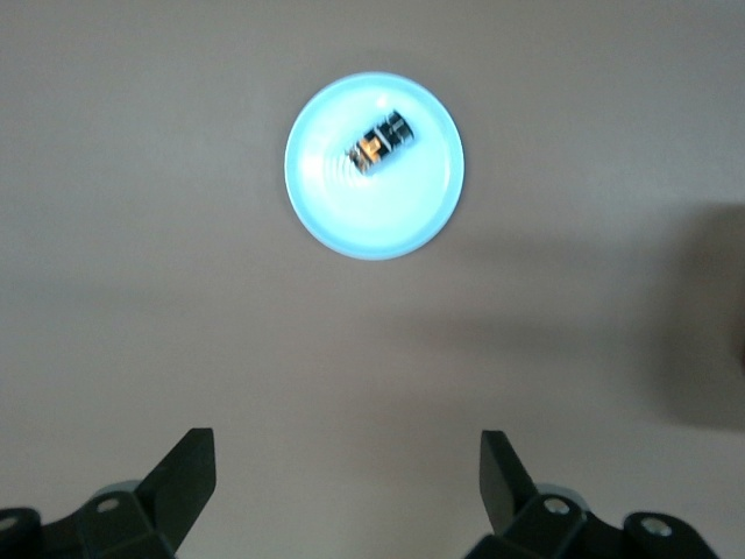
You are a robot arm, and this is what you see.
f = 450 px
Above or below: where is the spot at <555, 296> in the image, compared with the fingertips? The spot at <555, 296> appears above the fingertips in the image.
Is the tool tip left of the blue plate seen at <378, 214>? yes
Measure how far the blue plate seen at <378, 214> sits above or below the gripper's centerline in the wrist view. A correction of 10.9 centimetres up.
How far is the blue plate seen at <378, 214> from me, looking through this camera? About 48.9 centimetres from the camera.
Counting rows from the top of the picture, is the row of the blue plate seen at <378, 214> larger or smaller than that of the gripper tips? The row number is smaller for the blue plate seen at <378, 214>.
